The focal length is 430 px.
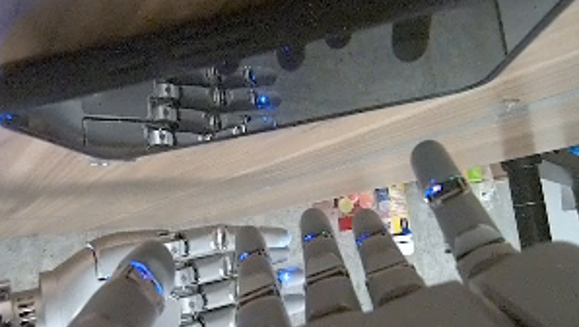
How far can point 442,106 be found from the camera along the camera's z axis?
248mm

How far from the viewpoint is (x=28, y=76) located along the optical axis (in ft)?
0.417

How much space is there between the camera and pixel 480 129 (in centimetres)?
33.5

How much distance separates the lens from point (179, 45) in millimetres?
121

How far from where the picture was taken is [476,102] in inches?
9.93

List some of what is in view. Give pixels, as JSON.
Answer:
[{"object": "phone", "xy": [294, 39]}]
